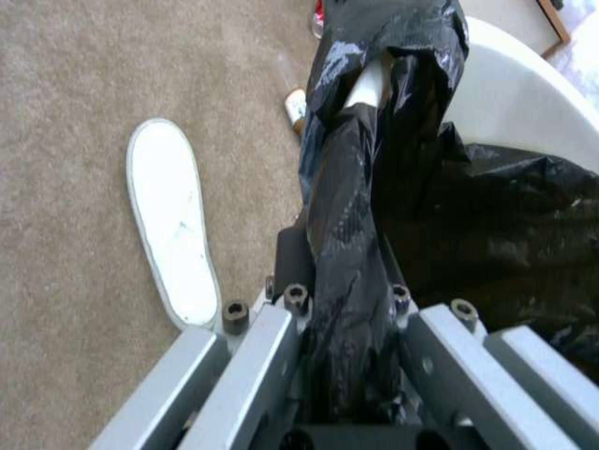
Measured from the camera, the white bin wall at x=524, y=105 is 18.3cm away.
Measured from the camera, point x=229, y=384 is 7.0cm away.
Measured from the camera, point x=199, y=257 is 47.7cm away.
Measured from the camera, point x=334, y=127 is 11.0cm away.
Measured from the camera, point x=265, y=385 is 7.4cm away.
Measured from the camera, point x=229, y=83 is 64.8cm away.
